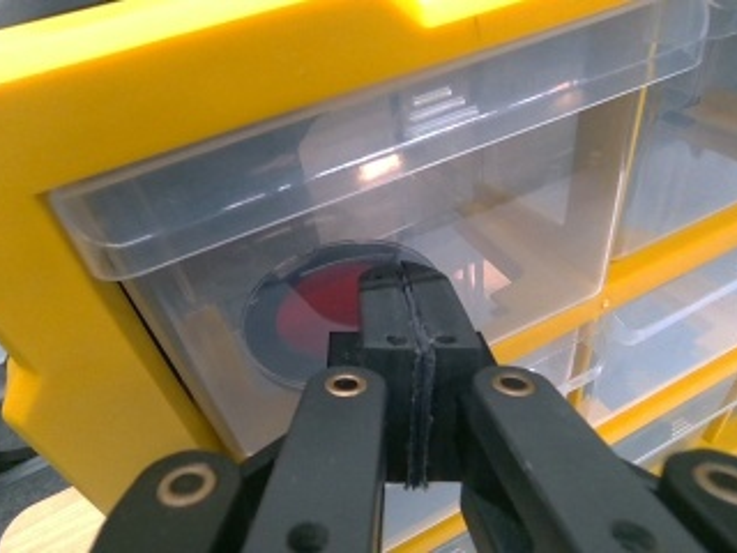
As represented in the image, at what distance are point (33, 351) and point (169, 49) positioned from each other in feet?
0.16

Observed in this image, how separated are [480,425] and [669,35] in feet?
0.29

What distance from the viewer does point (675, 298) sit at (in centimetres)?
17.2

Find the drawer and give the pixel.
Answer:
(500, 197)

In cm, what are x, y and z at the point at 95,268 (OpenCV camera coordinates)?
(-4.0, -0.1, 7.2)

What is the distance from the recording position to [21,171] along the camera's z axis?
0.06 meters

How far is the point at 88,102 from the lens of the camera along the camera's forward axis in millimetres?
60

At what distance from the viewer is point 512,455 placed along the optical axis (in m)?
0.06

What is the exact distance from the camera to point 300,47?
69mm

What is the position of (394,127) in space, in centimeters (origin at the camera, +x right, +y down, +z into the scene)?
(0.4, -2.5, 8.3)

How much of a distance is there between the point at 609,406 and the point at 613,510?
0.602 ft

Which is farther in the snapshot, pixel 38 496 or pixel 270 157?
pixel 38 496

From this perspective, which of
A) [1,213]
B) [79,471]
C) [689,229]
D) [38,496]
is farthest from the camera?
[38,496]

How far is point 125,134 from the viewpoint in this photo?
2.53 inches

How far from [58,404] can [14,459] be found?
1.36 metres

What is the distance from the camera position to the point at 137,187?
70mm

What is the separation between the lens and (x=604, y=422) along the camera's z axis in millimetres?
222

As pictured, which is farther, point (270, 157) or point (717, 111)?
point (717, 111)
